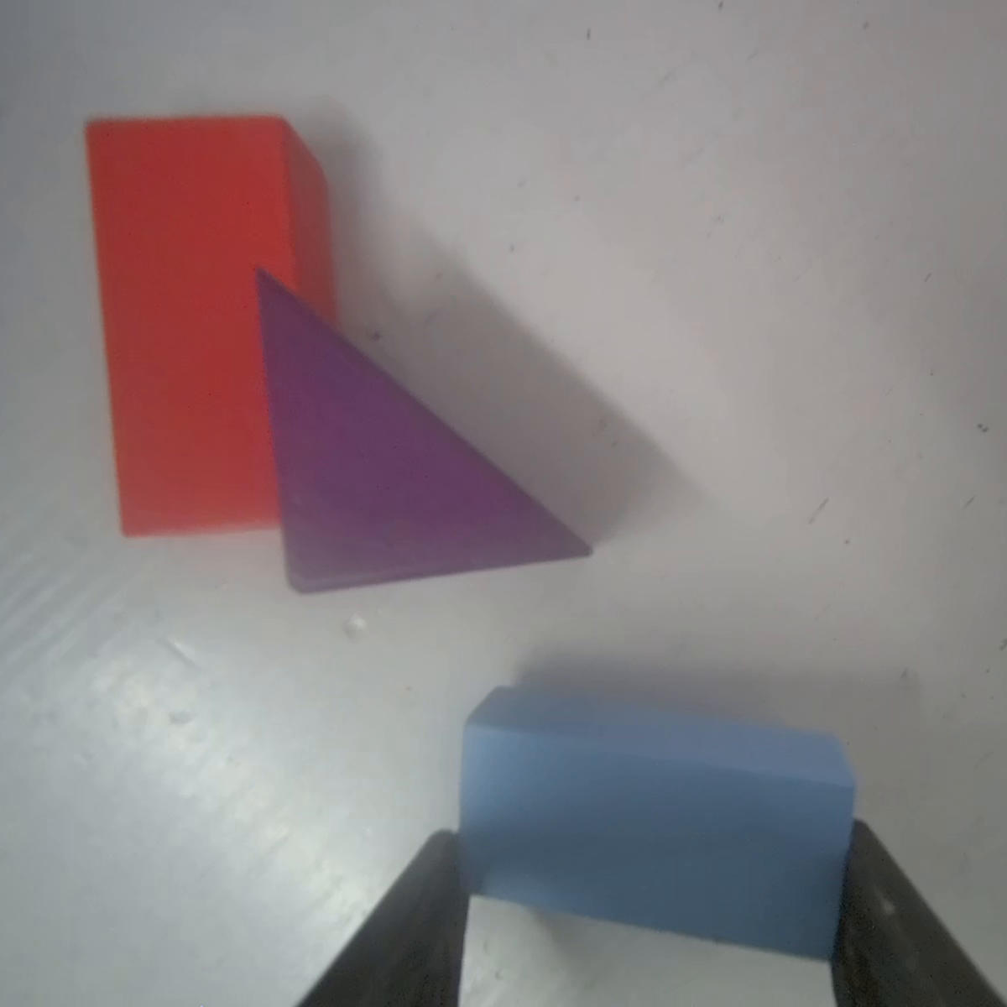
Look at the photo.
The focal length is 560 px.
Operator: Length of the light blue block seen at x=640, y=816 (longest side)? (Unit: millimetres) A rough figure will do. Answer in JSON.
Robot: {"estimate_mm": 57}
